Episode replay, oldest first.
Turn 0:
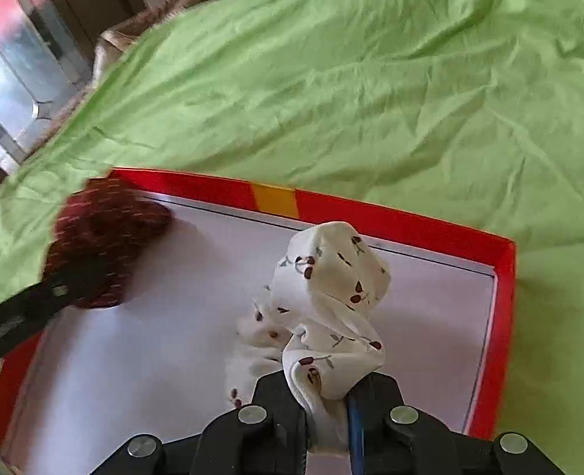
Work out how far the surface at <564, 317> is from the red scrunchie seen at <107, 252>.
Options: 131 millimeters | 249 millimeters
249 millimeters
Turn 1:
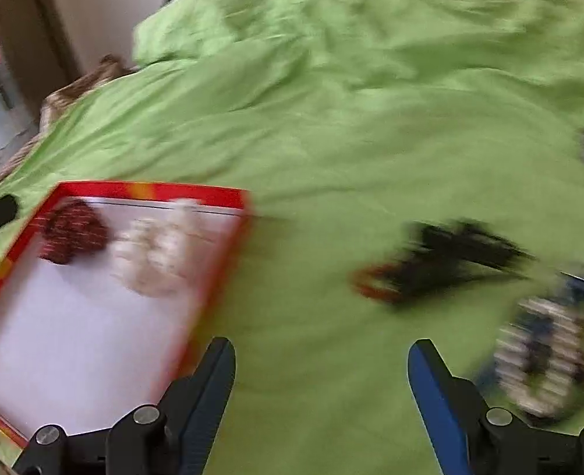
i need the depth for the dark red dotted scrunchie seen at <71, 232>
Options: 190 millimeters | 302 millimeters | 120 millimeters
302 millimeters
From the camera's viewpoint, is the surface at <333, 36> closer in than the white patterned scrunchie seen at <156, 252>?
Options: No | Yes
No
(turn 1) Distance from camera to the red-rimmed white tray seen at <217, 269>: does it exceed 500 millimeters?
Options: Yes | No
No
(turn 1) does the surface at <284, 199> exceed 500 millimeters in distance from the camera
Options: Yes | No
No
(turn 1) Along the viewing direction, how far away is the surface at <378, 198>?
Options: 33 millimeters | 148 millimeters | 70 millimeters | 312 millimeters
312 millimeters
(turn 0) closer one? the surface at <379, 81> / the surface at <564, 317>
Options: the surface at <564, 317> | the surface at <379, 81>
the surface at <564, 317>
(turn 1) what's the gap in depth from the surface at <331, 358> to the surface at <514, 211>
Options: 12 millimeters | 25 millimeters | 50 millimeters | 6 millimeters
50 millimeters
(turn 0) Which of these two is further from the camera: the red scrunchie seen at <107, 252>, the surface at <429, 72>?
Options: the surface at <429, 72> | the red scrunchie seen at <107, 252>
the surface at <429, 72>
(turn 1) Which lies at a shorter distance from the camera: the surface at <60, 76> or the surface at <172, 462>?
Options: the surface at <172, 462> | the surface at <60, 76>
the surface at <172, 462>
